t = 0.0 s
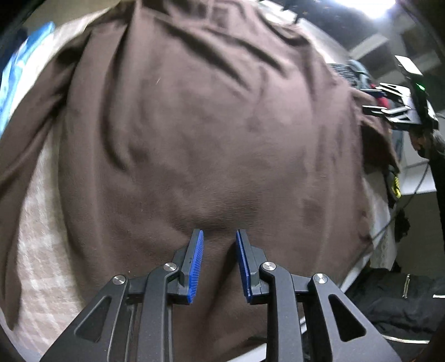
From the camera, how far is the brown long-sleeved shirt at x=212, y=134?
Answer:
14.5 cm
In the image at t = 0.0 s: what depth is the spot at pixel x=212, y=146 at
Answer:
14.4 cm
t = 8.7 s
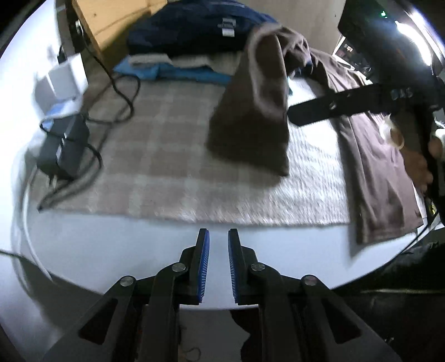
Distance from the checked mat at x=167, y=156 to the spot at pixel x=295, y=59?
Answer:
20.8 cm
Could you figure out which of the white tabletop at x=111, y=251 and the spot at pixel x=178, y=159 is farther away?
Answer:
the spot at pixel x=178, y=159
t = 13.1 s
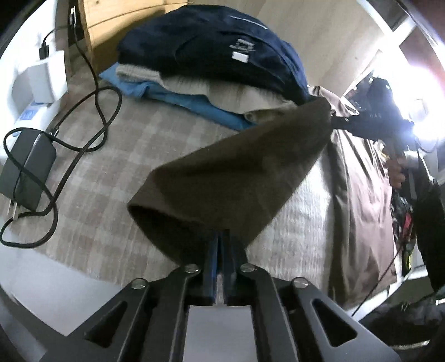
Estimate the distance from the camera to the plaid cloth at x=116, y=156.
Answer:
13.8 cm
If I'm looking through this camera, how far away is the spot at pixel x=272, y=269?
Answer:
15.1 cm
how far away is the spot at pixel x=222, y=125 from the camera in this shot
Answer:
19.5 cm
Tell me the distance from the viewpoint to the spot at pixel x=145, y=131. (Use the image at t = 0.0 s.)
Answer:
12.3 cm
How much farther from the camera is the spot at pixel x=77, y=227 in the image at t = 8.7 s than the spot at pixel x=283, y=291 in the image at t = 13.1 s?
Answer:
5.5 cm
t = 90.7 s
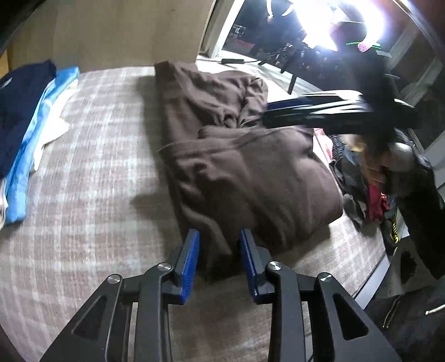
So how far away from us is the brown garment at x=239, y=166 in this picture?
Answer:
16.0 cm
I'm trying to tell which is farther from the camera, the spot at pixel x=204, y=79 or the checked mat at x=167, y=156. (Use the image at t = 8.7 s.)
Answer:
the spot at pixel x=204, y=79
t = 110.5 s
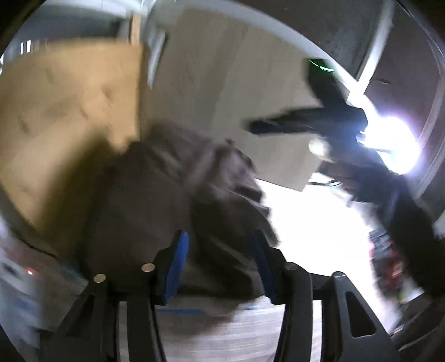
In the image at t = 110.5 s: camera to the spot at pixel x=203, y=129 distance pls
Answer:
47.0 cm
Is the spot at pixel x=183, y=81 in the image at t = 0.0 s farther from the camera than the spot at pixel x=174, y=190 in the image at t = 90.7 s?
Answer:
no
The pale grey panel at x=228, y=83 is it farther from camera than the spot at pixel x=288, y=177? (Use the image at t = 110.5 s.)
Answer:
no
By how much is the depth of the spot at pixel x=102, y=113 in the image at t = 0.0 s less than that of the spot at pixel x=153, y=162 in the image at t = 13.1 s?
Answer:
4.1 cm
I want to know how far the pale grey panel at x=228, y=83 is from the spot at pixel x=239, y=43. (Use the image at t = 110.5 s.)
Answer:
12.5 cm
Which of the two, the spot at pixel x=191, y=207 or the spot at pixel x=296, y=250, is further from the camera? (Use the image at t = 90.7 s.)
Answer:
the spot at pixel x=296, y=250
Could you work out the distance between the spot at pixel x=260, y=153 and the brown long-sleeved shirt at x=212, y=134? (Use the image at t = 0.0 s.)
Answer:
5.0 cm
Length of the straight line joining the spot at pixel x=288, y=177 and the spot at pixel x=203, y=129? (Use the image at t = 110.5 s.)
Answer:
35.7 cm
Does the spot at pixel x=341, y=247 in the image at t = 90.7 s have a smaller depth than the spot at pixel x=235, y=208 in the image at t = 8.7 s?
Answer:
no
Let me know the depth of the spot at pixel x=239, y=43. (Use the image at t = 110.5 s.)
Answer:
32.4 cm
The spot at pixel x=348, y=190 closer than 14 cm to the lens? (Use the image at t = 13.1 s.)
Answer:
no
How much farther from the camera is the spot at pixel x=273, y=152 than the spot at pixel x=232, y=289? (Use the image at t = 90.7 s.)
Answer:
2.4 cm
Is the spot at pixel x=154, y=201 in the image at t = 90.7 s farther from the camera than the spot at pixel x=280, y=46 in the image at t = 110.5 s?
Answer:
no
